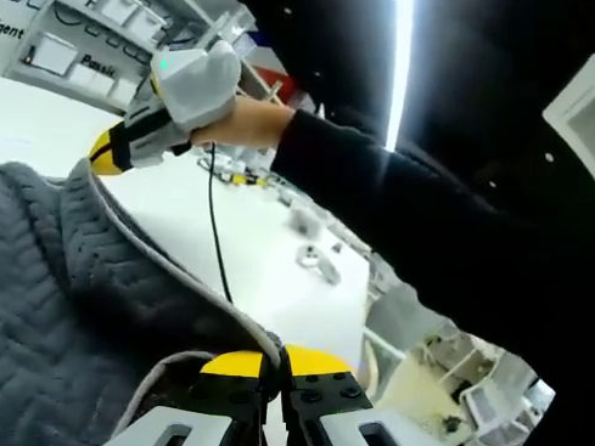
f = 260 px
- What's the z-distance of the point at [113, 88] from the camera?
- Roughly 5.6 feet.
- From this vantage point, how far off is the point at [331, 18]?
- Roughly 7.7 feet.
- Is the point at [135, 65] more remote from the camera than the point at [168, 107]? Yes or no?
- Yes.
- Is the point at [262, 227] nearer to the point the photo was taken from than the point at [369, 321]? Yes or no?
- Yes.
